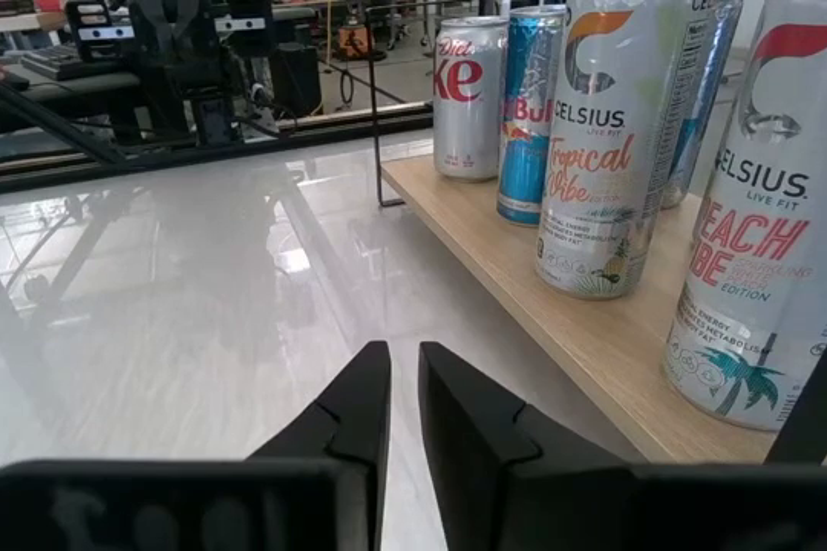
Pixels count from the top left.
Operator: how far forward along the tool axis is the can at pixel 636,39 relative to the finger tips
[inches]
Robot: 5.0
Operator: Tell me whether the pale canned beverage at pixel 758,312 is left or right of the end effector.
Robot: right
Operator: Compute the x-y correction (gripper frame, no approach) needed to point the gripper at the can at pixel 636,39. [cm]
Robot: right by 10.2, up by 7.7
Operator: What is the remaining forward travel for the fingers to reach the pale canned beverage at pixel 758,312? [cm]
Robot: 5.6
